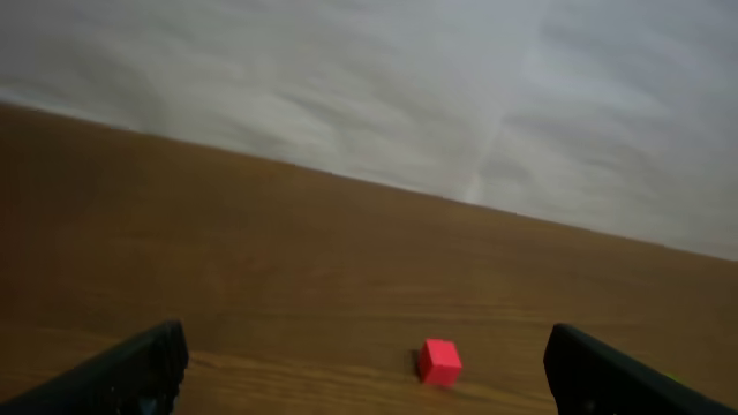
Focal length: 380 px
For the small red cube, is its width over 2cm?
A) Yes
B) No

A

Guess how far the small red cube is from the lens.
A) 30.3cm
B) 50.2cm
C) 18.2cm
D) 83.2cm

A

